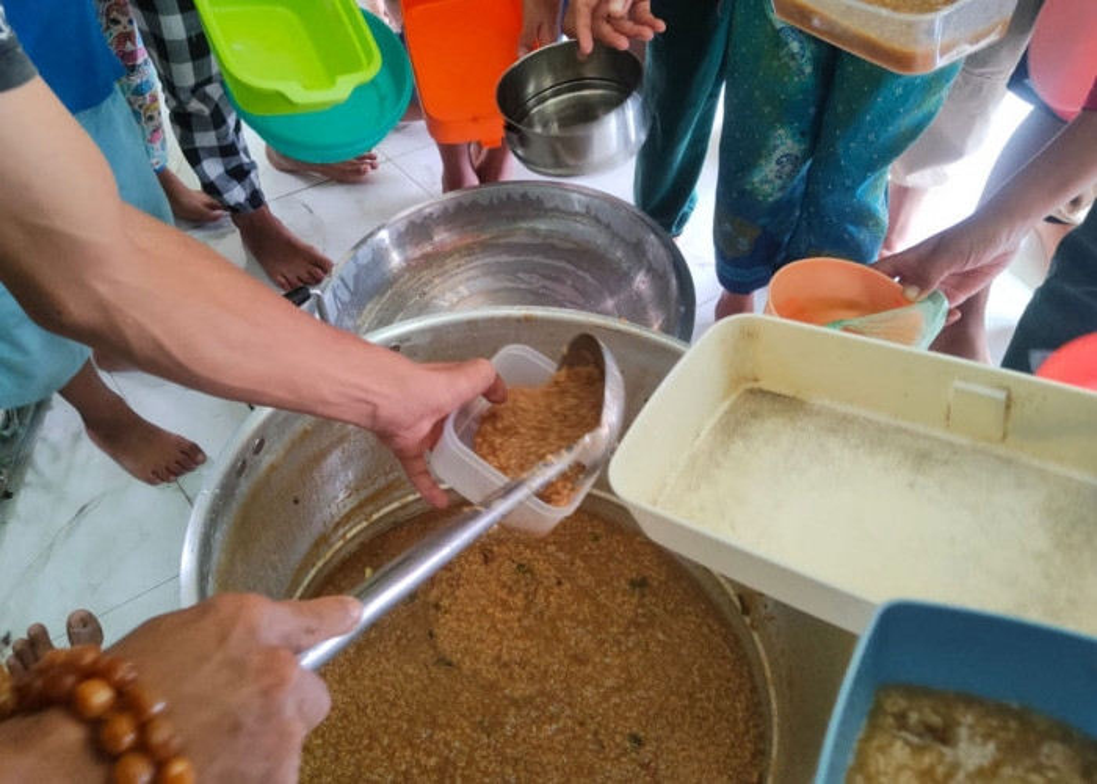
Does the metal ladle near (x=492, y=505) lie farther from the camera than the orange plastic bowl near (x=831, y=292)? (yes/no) no
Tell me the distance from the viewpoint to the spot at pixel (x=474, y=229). 1275 mm
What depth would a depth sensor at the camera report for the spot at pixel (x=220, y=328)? 747 mm
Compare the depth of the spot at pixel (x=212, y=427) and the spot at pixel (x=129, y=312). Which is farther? the spot at pixel (x=212, y=427)
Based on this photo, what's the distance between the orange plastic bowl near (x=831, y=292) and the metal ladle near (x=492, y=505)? 441 mm
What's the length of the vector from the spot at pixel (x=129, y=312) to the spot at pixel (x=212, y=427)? 607 mm
